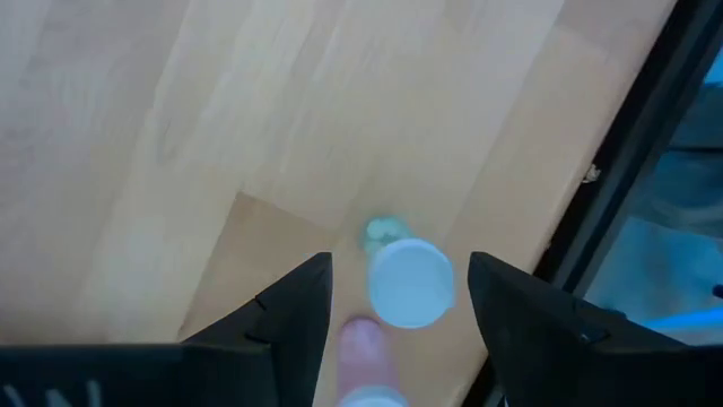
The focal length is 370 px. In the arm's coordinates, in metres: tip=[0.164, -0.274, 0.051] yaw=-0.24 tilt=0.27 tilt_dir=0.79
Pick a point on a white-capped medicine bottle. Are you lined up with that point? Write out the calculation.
White-capped medicine bottle: pixel (409, 284)
Going straight down, the gripper lands at: (397, 268)
Offset right in the picture ~ 0.003 m
Offset up in the picture ~ -0.005 m
Picture right, in the arm's axes = (cos(yaw), sin(yaw)) = (cos(-0.24), sin(-0.24)) = (0.971, -0.238)
Picture up, in the arm's axes = (-sin(yaw), cos(yaw)) = (0.238, 0.971)
Move = offset right * picture right + offset up * picture up = 0.003 * (0.971, -0.238) + (-0.005) * (0.238, 0.971) = (0.002, -0.006) m
Target = tip + move = (0.164, -0.274) + (0.002, -0.006) = (0.166, -0.280) m
Length of the move = sqrt(0.002**2 + (-0.006)**2) = 0.006 m
Lined up (within 0.02 m)? 0.006 < 0.02, so yes
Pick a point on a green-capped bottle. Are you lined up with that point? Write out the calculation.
Green-capped bottle: pixel (383, 231)
Going straight down, the gripper lands at: (397, 268)
Offset right in the picture ~ 0.006 m, ignoring height (the point only appears left of the landing spot because of the viewpoint)
Offset up in the picture ~ 0.001 m
Picture right, in the arm's axes = (cos(yaw), sin(yaw)) = (cos(-0.24), sin(-0.24)) = (0.971, -0.238)
Picture up, in the arm's axes = (-sin(yaw), cos(yaw)) = (0.238, 0.971)
Move = offset right * picture right + offset up * picture up = 0.006 * (0.971, -0.238) + 0.001 * (0.238, 0.971) = (0.006, 0.000) m
Target = tip + move = (0.164, -0.274) + (0.006, 0.000) = (0.170, -0.274) m
Length of the move = sqrt(0.006**2 + 0.000**2) = 0.006 m
Lined up (within 0.02 m)? 0.006 < 0.02, so yes
